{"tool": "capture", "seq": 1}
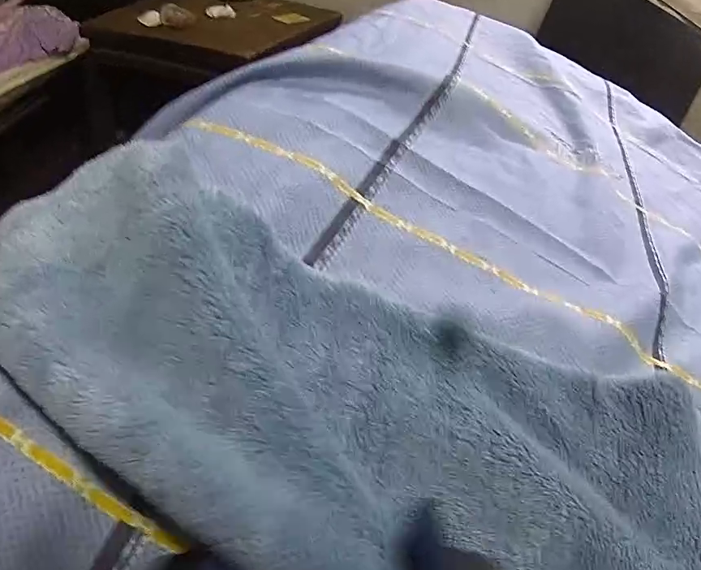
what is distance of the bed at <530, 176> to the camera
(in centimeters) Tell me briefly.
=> Maybe 27.8 centimetres.
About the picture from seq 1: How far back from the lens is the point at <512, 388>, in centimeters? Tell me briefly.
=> 15.3 centimetres, roughly.
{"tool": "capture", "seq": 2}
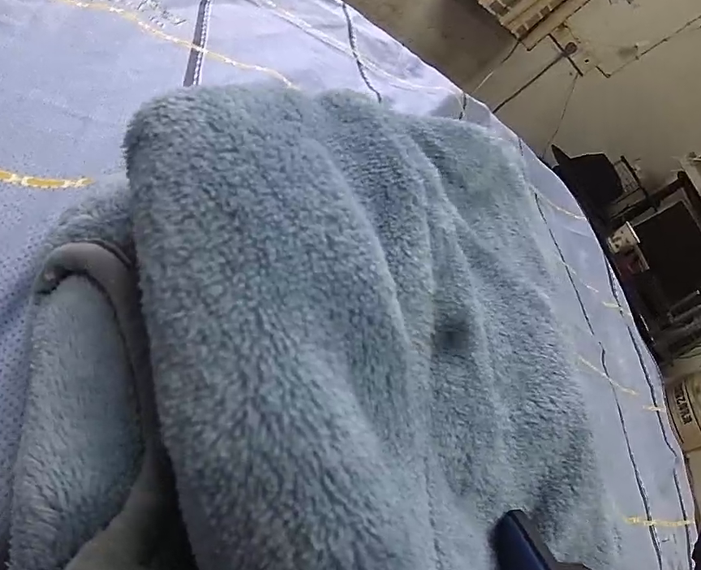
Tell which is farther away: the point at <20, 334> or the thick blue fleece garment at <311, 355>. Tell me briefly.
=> The more distant is the point at <20, 334>.
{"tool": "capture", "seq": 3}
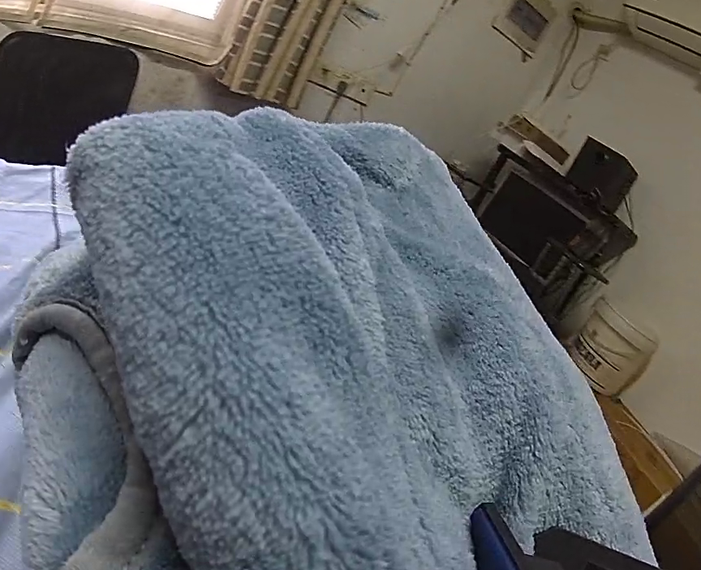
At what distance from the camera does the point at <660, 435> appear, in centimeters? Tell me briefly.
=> 134.4 centimetres.
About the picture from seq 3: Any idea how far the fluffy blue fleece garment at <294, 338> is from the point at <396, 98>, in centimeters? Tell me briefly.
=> It's about 177.9 centimetres.
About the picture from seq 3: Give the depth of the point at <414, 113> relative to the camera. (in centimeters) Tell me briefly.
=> About 176.3 centimetres from the camera.
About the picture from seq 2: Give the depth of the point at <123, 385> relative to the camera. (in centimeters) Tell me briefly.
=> It's about 7.3 centimetres away.
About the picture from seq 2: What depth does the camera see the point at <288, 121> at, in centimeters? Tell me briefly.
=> Approximately 8.6 centimetres.
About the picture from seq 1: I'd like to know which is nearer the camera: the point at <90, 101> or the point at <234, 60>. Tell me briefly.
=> Closer: the point at <234, 60>
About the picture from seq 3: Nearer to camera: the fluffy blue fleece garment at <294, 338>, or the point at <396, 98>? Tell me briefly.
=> The fluffy blue fleece garment at <294, 338>, I think.
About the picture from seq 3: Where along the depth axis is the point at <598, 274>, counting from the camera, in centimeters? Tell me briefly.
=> I'd say 142.4 centimetres.
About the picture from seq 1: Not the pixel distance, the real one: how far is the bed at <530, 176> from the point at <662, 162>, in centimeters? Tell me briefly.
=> I'd say 23.3 centimetres.
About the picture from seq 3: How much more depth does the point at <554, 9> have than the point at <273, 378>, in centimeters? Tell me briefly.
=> 167.3 centimetres.
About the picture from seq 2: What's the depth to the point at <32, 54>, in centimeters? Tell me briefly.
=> About 17.7 centimetres from the camera.
